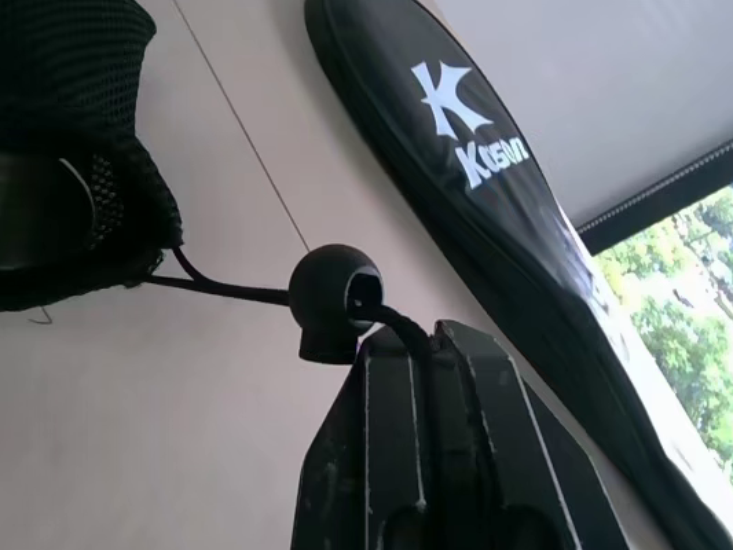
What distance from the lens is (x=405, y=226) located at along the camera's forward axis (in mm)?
359

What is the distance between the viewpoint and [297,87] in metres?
0.345

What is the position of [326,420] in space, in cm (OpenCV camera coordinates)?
(-0.5, 2.0, 7.2)

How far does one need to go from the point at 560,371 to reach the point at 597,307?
0.048 meters

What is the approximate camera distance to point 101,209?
0.494ft

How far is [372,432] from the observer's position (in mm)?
66

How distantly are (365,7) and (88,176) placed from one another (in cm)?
26.9

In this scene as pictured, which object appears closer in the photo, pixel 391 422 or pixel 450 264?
pixel 391 422

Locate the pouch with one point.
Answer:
(44, 77)

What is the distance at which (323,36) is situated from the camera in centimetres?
33.9

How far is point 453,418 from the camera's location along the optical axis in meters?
0.069

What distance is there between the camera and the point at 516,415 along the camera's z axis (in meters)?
0.067

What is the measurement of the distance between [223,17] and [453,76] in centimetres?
17.3

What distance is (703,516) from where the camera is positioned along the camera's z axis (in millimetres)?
350

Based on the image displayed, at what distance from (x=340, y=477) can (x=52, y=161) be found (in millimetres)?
124

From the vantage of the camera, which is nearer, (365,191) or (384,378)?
(384,378)

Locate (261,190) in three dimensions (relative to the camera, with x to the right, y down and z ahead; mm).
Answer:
(-53, -43, 276)
